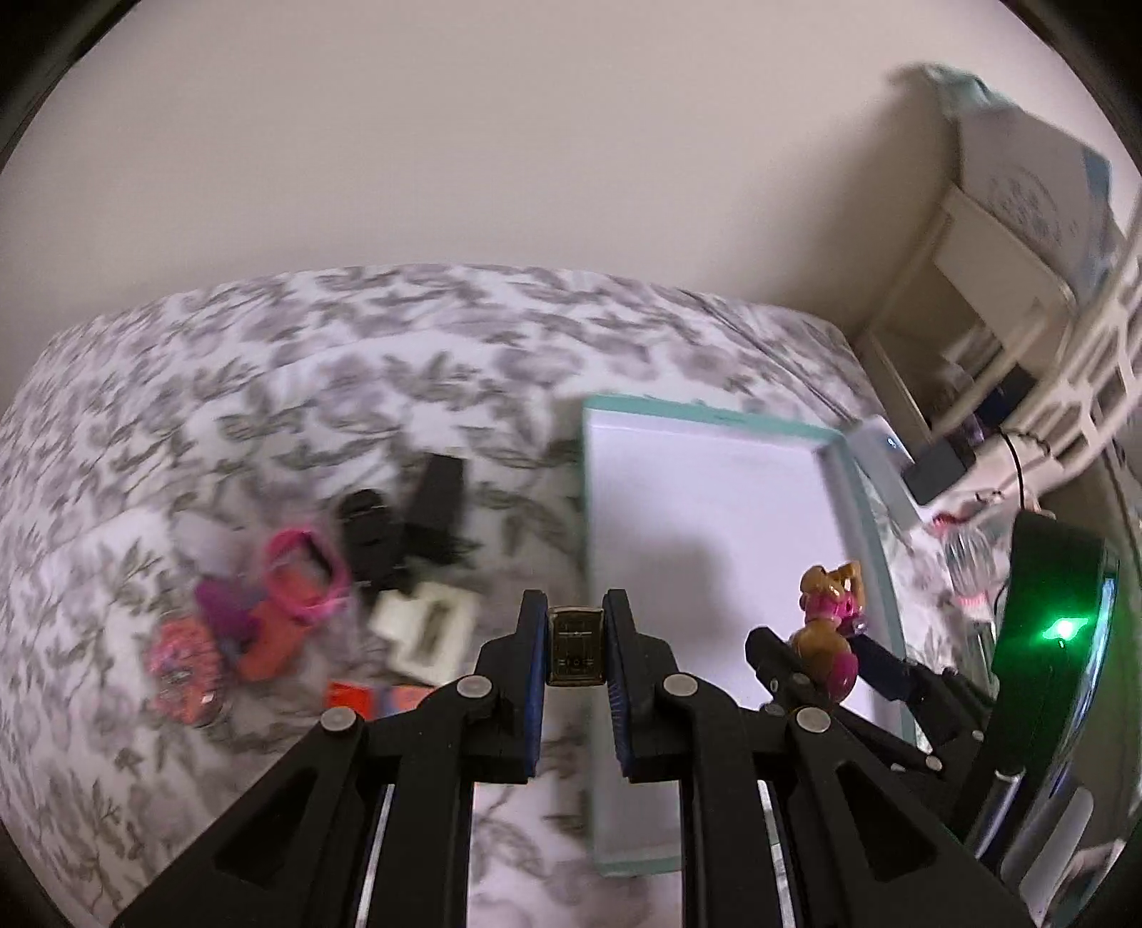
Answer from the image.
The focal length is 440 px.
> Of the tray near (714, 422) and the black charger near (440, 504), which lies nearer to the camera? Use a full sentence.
The tray near (714, 422) and the black charger near (440, 504) differ in depth, and the closer of them is the black charger.
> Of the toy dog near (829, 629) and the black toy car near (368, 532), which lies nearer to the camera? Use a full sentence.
The toy dog near (829, 629) and the black toy car near (368, 532) differ in depth, and the closer of them is the toy dog.
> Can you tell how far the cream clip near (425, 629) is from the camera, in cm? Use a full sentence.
From the lens, the cream clip near (425, 629) is about 20.7 cm away.
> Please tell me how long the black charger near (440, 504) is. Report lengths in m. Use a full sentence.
Measured end to end, the black charger near (440, 504) is approximately 0.062 m.
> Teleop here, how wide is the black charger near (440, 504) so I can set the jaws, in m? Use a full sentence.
The real width of the black charger near (440, 504) is roughly 0.031 m.
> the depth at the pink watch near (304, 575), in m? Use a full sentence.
The pink watch near (304, 575) appears at a camera distance of 0.226 m.
